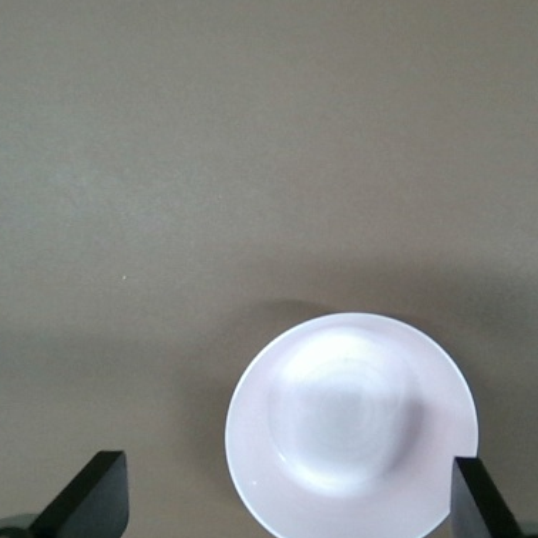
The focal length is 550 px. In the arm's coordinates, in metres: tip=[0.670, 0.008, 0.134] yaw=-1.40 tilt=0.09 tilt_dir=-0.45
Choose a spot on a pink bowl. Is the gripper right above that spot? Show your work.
Pink bowl: at (352, 453)
Going straight down, the gripper lands at: (293, 391)
Error right in the picture ~ 0.031 m
Error up in the picture ~ -0.035 m
Picture right, in the arm's axes = (cos(yaw), sin(yaw)) = (cos(-1.40), sin(-1.40)) = (0.170, -0.985)
Picture up, in the arm's axes = (-sin(yaw), cos(yaw)) = (0.985, 0.170)
Move = error right * picture right + error up * picture up = 0.031 * (0.170, -0.985) + (-0.035) * (0.985, 0.170) = (-0.029, -0.036) m
Goal = tip + move = (0.670, 0.008) + (-0.029, -0.036) = (0.641, -0.028) m
Distance to move = sqrt((-0.029)**2 + (-0.036)**2) = 0.046 m
Lined up (within 0.02 m)? 0.046 >= 0.02, so no
